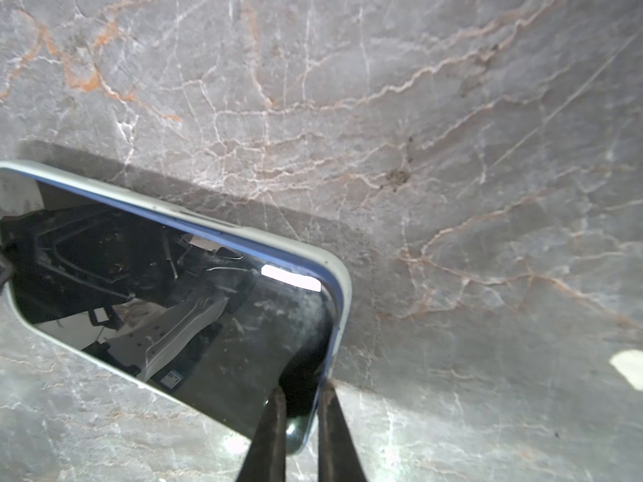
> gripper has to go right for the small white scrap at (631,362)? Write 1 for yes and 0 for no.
1
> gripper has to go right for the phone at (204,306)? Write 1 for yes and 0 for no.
0
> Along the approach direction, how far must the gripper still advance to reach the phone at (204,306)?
0.019 metres.
